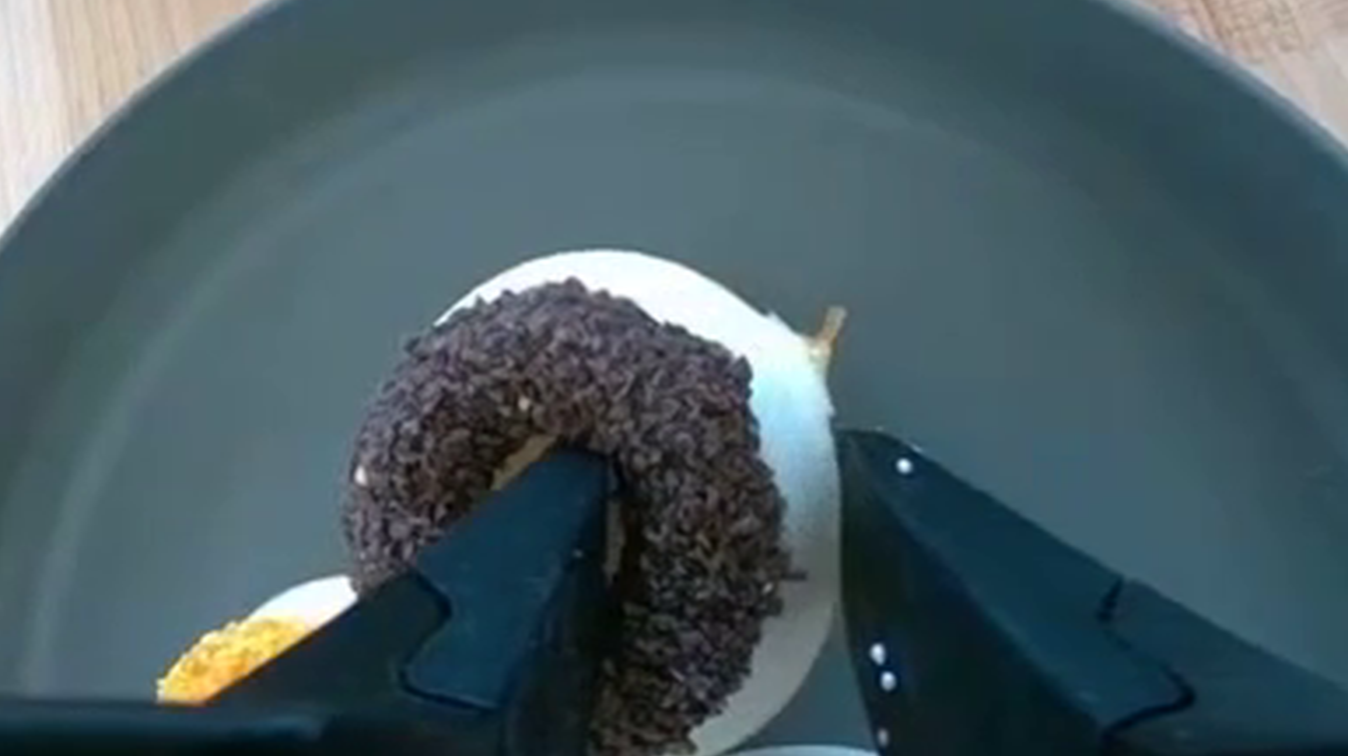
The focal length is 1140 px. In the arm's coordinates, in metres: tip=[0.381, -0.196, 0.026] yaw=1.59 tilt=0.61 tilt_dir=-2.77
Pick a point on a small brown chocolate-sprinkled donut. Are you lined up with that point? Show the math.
Small brown chocolate-sprinkled donut: at (698, 488)
Going straight down, the gripper lands at: (699, 485)
Gap right in the image ≈ 0.001 m
Gap up in the image ≈ 0.000 m
Image right, in the arm's axes = (cos(yaw), sin(yaw)) = (cos(1.59), sin(1.59)) = (-0.019, 1.000)
Image up, in the arm's axes = (-sin(yaw), cos(yaw)) = (-1.000, -0.019)
Move = gap right × image right + gap up × image up = 0.001 × (-0.019, 1.000) + 0.000 × (-1.000, -0.019) = (0.000, 0.001) m
New position = tip + move = (0.381, -0.196) + (0.000, 0.001) = (0.381, -0.195) m
Distance to move = √(0.000² + 0.001²) = 0.001 m
Lined up (within 0.02 m)? 0.001 < 0.02, so yes
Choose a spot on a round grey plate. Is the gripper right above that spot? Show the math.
Round grey plate: at (1146, 281)
Going straight down, the gripper lands at: (699, 485)
Gap right in the image ≈ 0.051 m
Gap up in the image ≈ 0.026 m
Image right, in the arm's axes = (cos(yaw), sin(yaw)) = (cos(1.59), sin(1.59)) = (-0.019, 1.000)
Image up, in the arm's axes = (-sin(yaw), cos(yaw)) = (-1.000, -0.019)
Move = gap right × image right + gap up × image up = 0.051 × (-0.019, 1.000) + 0.026 × (-1.000, -0.019) = (-0.027, 0.051) m
New position = tip + move = (0.381, -0.196) + (-0.027, 0.051) = (0.354, -0.145) m
Distance to move = √((-0.027)² + 0.051²) = 0.058 m
Lined up (within 0.02 m)? 0.058 ≥ 0.02, so no
